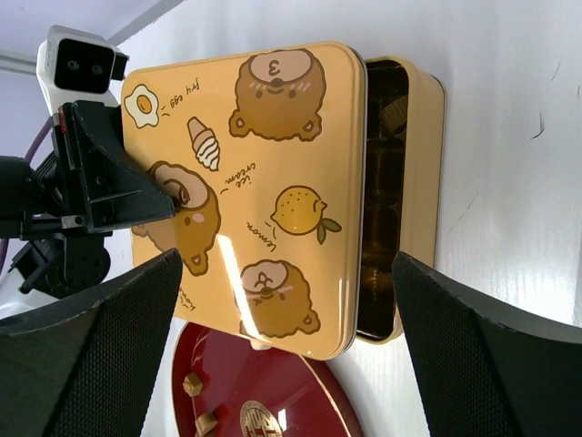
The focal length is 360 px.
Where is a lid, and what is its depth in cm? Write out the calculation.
Position in the image: (251, 138)
Opposite edges: (243, 55), (243, 334)
Apparent span = 334 - 55 = 279 px
Real span ~ 16.8 cm
Depth = focal length * real span / apparent span = 360 * 16.8 / 279 = 21.7 cm
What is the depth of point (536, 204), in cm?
21.3
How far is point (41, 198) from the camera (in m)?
0.307
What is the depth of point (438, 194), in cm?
24.9
